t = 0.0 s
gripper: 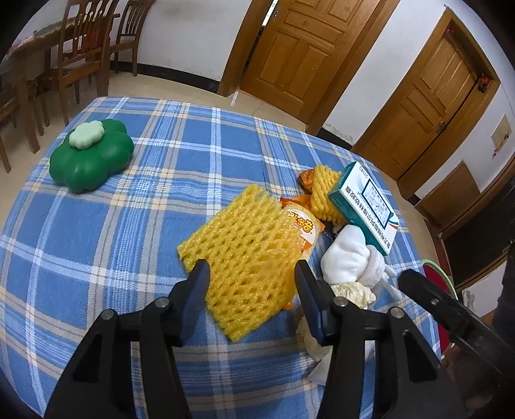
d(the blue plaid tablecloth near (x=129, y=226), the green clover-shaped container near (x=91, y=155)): 0.075 m
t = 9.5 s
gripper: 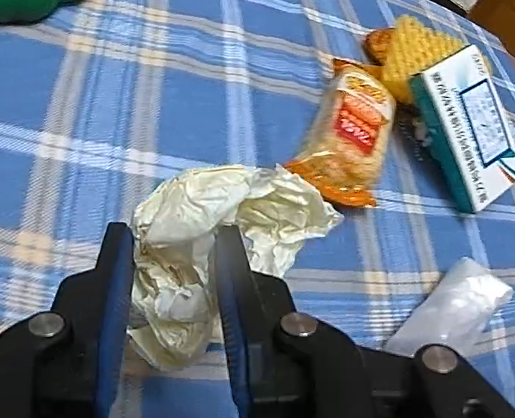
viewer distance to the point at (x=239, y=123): 0.229 m
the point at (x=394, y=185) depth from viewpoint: 0.255 m
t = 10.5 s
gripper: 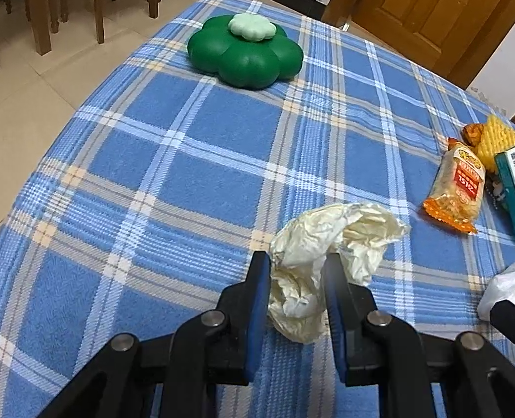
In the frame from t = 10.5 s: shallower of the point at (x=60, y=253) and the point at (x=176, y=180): the point at (x=60, y=253)
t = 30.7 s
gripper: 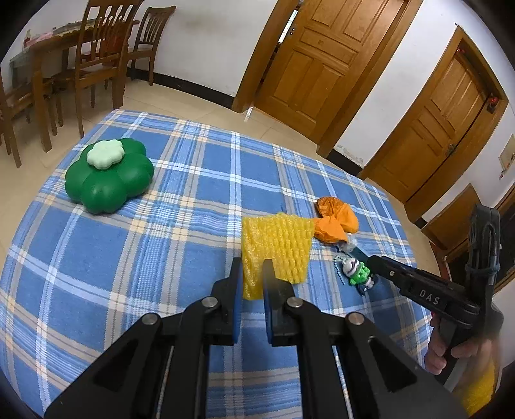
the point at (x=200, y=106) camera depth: 1.521 m
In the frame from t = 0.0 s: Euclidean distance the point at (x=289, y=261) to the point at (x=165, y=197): 0.114 m
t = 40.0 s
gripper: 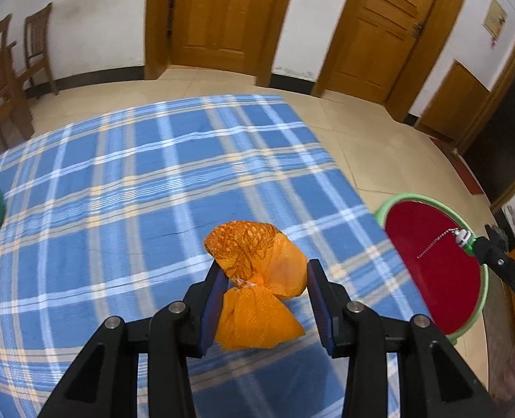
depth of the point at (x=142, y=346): 0.064 m
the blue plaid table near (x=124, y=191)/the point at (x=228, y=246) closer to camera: the point at (x=228, y=246)
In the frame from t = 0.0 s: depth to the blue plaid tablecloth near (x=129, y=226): 0.132 m
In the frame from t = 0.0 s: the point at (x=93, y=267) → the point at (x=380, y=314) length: 0.175 m
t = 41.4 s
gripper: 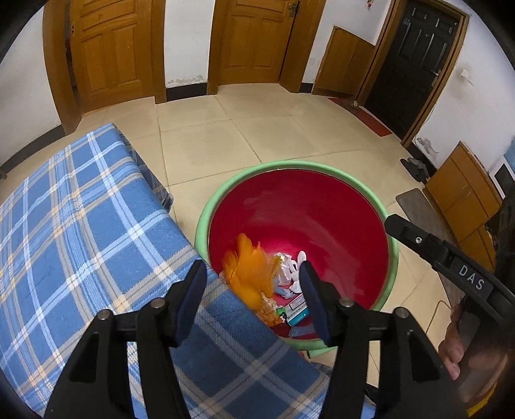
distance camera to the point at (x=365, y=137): 1.528 m
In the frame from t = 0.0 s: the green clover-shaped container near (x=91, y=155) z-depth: 0.124 m
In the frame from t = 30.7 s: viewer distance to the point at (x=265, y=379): 0.107 m
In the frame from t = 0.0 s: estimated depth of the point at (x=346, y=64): 1.131 m
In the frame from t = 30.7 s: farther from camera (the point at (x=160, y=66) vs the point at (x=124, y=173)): the point at (x=160, y=66)
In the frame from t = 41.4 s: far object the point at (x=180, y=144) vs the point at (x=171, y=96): the point at (x=171, y=96)
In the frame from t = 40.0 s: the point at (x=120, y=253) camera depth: 0.161 m
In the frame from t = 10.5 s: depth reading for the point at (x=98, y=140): 0.167 m
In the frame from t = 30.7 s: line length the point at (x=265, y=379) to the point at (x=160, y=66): 2.336 m
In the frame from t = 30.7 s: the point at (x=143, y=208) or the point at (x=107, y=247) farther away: the point at (x=143, y=208)
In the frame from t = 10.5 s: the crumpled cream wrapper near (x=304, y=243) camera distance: 0.116 m
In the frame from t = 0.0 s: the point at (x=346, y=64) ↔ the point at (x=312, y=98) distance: 0.513 m
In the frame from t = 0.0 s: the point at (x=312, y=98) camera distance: 1.586 m
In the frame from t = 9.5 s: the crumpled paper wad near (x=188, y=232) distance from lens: 0.117 m
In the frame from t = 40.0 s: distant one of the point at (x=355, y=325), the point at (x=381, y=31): the point at (x=381, y=31)
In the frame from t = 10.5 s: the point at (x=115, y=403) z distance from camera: 0.050 m
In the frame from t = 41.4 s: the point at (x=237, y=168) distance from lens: 1.014 m
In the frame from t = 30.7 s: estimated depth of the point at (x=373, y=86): 1.109 m
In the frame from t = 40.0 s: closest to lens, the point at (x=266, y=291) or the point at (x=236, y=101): the point at (x=266, y=291)
